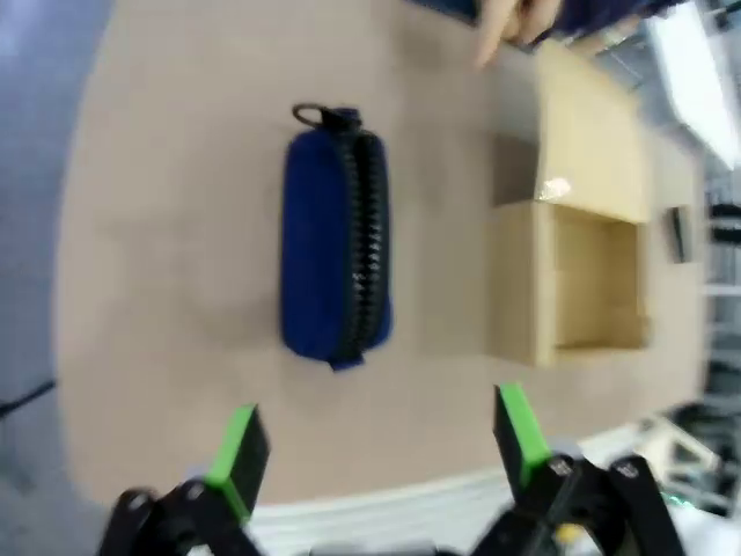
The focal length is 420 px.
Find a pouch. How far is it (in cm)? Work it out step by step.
Pixel: (334, 248)
Edges: (335, 108), (335, 370)
Apparent span = 370 - 108 = 262 px
Actual span ≈ 21.6 cm
Distance from the camera = focal length × actual span / apparent span = 420 × 21.6 / 262 = 34.6 cm
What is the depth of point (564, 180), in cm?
43.8
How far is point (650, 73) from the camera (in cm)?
215.6
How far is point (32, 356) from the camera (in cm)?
91.8
